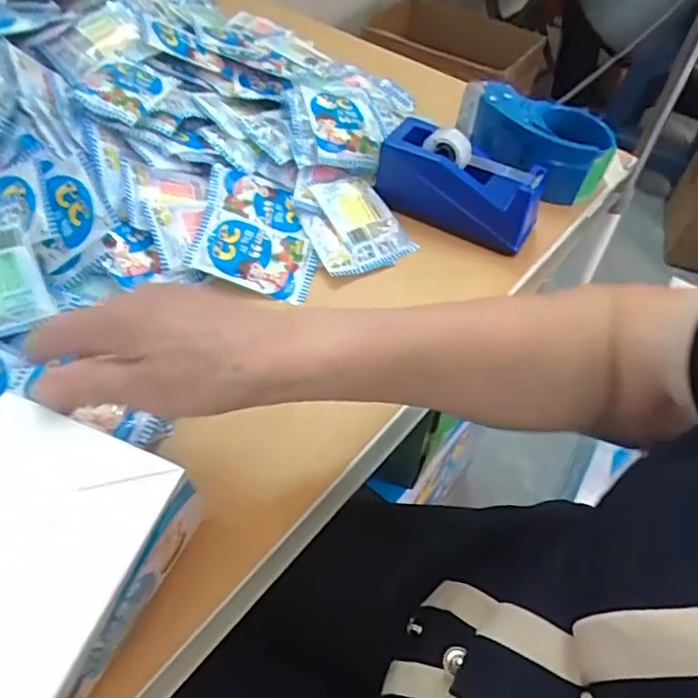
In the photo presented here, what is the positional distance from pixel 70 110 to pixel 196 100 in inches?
4.61

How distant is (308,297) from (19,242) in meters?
0.222

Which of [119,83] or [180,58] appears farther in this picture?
[180,58]

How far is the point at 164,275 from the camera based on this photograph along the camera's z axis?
47.4cm

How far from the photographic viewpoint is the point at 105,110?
0.483 m

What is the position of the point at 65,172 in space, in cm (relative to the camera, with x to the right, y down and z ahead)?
(-21.3, -13.3, 44.0)

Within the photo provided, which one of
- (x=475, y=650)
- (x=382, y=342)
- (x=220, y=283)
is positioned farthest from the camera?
(x=220, y=283)

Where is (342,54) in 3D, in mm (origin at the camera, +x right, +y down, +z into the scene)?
(-9, -406, 807)

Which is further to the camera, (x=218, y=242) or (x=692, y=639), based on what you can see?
(x=218, y=242)

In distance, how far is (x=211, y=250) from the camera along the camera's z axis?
0.490 metres

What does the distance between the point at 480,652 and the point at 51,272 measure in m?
0.399

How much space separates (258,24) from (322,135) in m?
0.240

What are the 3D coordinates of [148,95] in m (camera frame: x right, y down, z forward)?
(-0.175, -0.222, 0.511)

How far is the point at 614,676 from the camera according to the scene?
9.48 inches

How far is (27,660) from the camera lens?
0.243 meters

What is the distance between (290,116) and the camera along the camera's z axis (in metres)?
0.568

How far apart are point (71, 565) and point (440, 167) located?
419 millimetres

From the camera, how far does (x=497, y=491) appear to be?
1071 millimetres

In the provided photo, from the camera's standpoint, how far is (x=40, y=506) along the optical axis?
0.899 feet

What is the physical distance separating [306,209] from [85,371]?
30.0 centimetres

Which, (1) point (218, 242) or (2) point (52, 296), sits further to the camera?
(1) point (218, 242)

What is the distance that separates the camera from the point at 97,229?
43.9 centimetres

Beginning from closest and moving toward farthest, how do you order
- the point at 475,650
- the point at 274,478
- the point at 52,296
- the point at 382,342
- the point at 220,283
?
the point at 382,342 < the point at 475,650 < the point at 274,478 < the point at 52,296 < the point at 220,283
